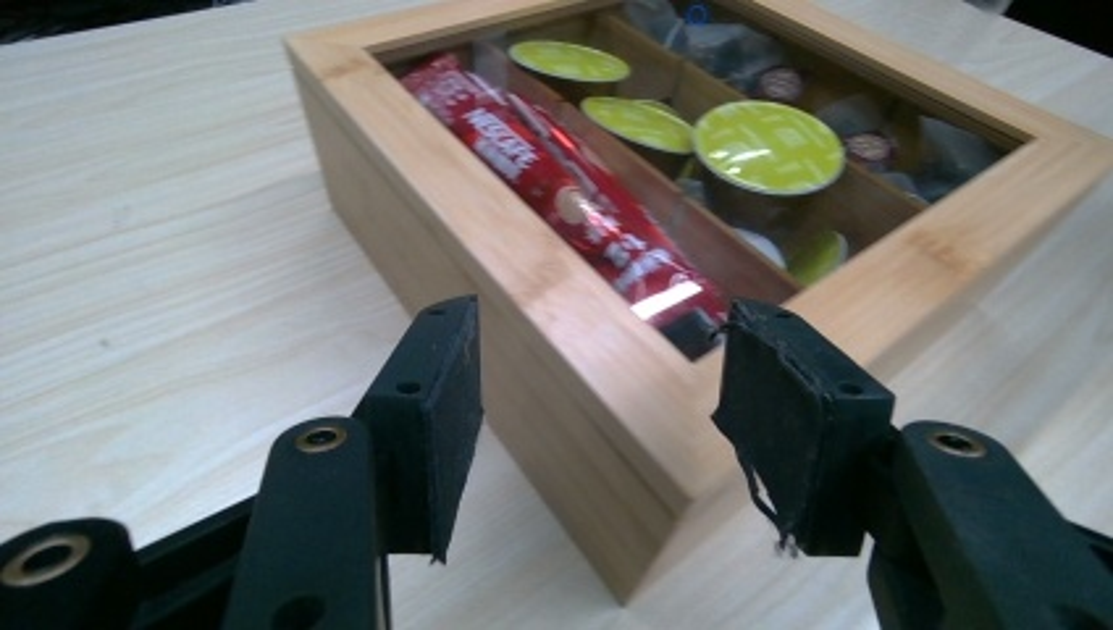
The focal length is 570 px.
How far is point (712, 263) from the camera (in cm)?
18.6
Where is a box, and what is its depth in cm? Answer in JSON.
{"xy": [599, 400], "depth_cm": 12.8}
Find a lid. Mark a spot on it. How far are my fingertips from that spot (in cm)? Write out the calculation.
Where the fingertips would meet: at (605, 352), depth ≈ 11.4 cm
Lid: at (767, 145), depth ≈ 20.6 cm
Forward = object depth − fingertip depth = 20.6 − 11.4 = 9.2 cm
Right of the fingertips ≈ 6.7 cm
Down from the fingertips ≈ -6.9 cm
Total distance = √(forward² + right² + down²) = √(9.2² + 6.7² + (-6.9)²) = 13.3 cm
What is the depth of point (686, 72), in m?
0.256
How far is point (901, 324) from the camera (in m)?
0.146
